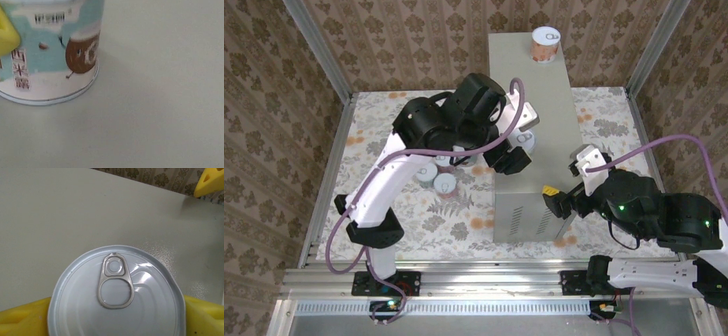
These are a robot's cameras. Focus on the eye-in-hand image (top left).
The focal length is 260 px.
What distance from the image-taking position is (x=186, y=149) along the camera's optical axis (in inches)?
5.46

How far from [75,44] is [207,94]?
9.5 centimetres

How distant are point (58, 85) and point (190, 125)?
0.262ft

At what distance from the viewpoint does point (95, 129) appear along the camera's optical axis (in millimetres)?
139

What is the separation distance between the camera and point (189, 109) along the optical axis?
160mm

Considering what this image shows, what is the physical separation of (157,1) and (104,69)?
11.2 cm

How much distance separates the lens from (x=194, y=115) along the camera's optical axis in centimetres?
15.7

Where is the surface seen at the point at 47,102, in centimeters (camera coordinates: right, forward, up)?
(-3.7, 14.7, -1.1)

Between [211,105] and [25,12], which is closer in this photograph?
[25,12]

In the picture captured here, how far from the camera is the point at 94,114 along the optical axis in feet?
0.482

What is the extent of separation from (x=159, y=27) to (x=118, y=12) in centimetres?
3.8

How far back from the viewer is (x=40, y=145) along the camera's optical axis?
0.420 ft

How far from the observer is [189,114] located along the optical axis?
0.157m

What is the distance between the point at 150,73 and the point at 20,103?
0.088 metres

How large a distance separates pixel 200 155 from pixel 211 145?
0.010 m

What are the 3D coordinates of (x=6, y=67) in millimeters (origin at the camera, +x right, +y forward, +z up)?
(-53, 128, 8)

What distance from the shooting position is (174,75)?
18.0 cm

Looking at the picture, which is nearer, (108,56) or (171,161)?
(171,161)

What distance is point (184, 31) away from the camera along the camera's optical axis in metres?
0.220

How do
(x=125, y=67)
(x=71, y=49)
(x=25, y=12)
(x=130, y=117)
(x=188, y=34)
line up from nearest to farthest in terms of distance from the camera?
(x=25, y=12) → (x=71, y=49) → (x=130, y=117) → (x=125, y=67) → (x=188, y=34)

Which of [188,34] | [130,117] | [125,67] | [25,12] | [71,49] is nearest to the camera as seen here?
[25,12]

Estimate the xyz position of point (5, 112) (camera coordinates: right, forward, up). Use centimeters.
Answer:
(-5.9, 13.9, -1.6)

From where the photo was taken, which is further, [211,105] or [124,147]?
[211,105]
